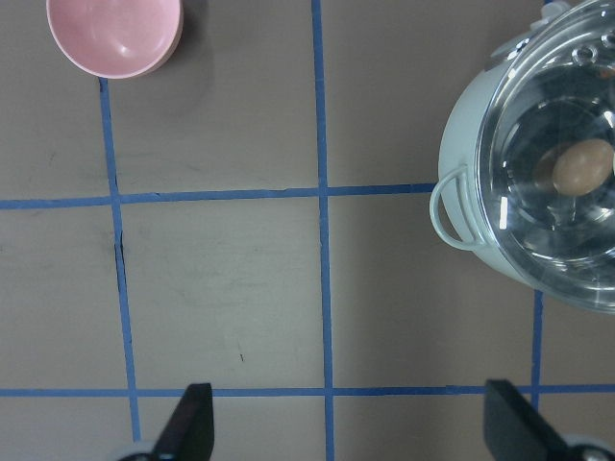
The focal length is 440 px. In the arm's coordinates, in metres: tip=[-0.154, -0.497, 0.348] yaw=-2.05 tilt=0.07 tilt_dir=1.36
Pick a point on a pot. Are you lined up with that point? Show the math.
Pot: at (526, 186)
Going straight down, the gripper lands at: (340, 244)
Offset right in the image ≈ 0.184 m
Offset up in the image ≈ 0.065 m
Image right, in the arm's axes = (cos(yaw), sin(yaw)) = (cos(-2.05), sin(-2.05)) = (-0.461, -0.887)
Image up, in the arm's axes = (-sin(yaw), cos(yaw)) = (0.887, -0.461)
Move = offset right * image right + offset up * image up = 0.184 * (-0.461, -0.887) + 0.065 * (0.887, -0.461) = (-0.027, -0.193) m
New position = tip + move = (-0.154, -0.497) + (-0.027, -0.193) = (-0.181, -0.690) m
Length of the move = sqrt((-0.027)^2 + (-0.193)^2) = 0.195 m
Lined up (within 0.02 m)? 0.195 >= 0.02, so no
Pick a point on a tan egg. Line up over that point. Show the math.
Tan egg: at (583, 167)
Going straight down, the gripper lands at: (340, 244)
Offset right in the image ≈ 0.232 m
Offset up in the image ≈ 0.083 m
Image right, in the arm's axes = (cos(yaw), sin(yaw)) = (cos(-2.05), sin(-2.05)) = (-0.461, -0.887)
Image up, in the arm's axes = (-sin(yaw), cos(yaw)) = (0.887, -0.461)
Move = offset right * image right + offset up * image up = 0.232 * (-0.461, -0.887) + 0.083 * (0.887, -0.461) = (-0.033, -0.244) m
New position = tip + move = (-0.154, -0.497) + (-0.033, -0.244) = (-0.187, -0.741) m
Length of the move = sqrt((-0.033)^2 + (-0.244)^2) = 0.246 m
Lined up already (within 0.02 m)? 0.246 >= 0.02, so no
